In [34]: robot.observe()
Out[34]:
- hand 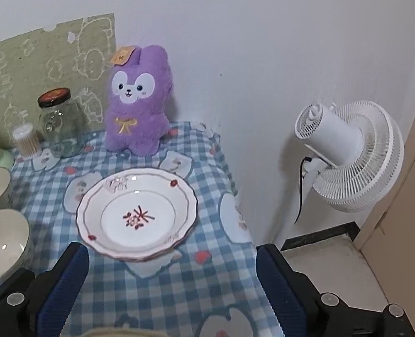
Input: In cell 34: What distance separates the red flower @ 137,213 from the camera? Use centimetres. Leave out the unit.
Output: 37.8
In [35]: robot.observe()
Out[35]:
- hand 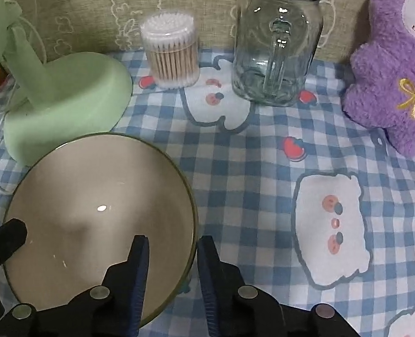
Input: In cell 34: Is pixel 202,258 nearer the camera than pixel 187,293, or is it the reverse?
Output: pixel 187,293
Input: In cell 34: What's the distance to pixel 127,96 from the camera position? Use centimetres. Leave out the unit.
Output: 45.4
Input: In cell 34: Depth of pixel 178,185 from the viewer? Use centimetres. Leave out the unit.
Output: 39.6
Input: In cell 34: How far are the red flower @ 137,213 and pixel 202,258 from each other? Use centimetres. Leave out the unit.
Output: 12.4
